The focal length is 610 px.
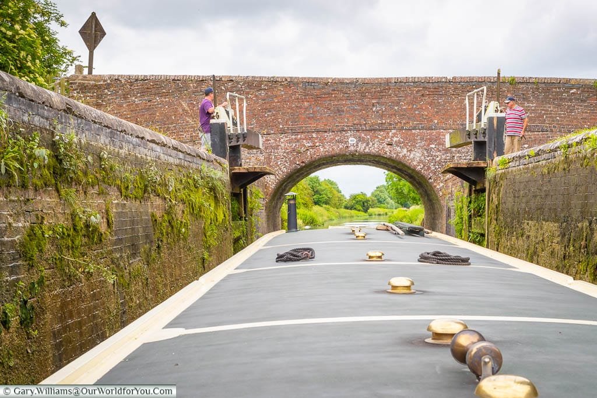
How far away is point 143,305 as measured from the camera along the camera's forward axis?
5473 mm

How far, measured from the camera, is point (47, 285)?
3646mm

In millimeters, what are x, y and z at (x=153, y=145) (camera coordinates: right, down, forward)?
(-1483, -541, 6184)

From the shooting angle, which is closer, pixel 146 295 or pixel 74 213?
pixel 74 213

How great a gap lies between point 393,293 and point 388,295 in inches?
1.9

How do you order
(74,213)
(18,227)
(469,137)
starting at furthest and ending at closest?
1. (469,137)
2. (74,213)
3. (18,227)

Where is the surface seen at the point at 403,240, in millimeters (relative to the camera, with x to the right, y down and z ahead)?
(1273, 508, 7340)

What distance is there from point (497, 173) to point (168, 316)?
7.13m

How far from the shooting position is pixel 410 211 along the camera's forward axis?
2933 cm

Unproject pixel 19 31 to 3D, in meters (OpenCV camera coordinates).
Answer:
(-5.55, -3.33, 12.07)

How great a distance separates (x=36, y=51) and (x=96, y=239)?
10.4 meters

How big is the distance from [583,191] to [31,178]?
16.5ft

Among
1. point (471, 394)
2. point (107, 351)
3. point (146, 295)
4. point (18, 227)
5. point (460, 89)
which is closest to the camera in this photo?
point (471, 394)

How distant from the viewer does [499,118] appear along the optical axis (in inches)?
380

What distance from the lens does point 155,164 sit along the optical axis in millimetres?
6223

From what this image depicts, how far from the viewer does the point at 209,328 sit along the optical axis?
2.82 meters

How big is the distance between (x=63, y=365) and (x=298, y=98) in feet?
37.1

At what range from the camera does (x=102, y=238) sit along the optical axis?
464 centimetres

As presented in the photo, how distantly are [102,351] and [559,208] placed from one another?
5.59 meters

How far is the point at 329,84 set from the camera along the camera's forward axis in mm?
14445

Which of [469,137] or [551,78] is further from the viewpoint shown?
[551,78]

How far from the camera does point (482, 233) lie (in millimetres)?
10211

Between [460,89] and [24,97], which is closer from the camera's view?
[24,97]
